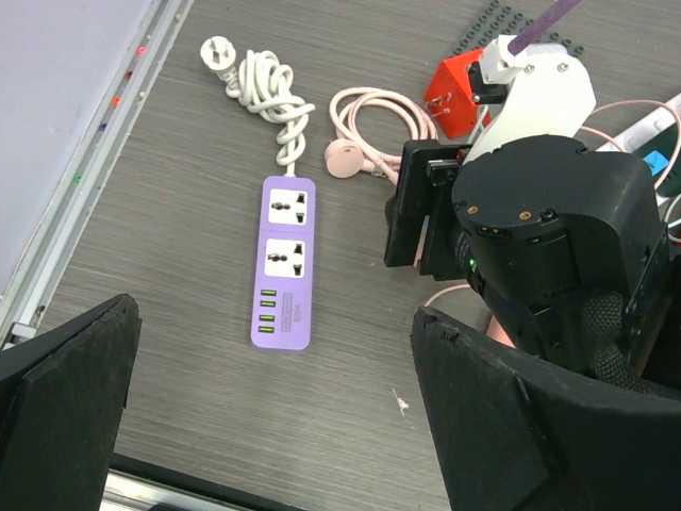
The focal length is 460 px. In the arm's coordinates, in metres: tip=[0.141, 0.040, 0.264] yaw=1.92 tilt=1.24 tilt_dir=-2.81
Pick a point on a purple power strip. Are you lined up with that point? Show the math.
Purple power strip: at (286, 261)
Spot straight below the gripper: (265, 388)
Error right in the picture ≈ 0.016 m
Error up in the picture ≈ 0.104 m
Picture right, in the arm's axes = (cos(yaw), sin(yaw)) = (cos(1.92), sin(1.92)) = (-0.342, 0.940)
Picture up, in the arm's axes = (-sin(yaw), cos(yaw)) = (-0.940, -0.342)
Move = error right · picture right + error up · picture up = 0.016 · (-0.342, 0.940) + 0.104 · (-0.940, -0.342) = (-0.103, -0.021) m
Goal = tip + move = (0.141, 0.040) + (-0.103, -0.021) = (0.038, 0.019) m
Length of the move = √((-0.103)² + (-0.021)²) = 0.105 m
Lined up (within 0.02 m)? 0.105 ≥ 0.02, so no
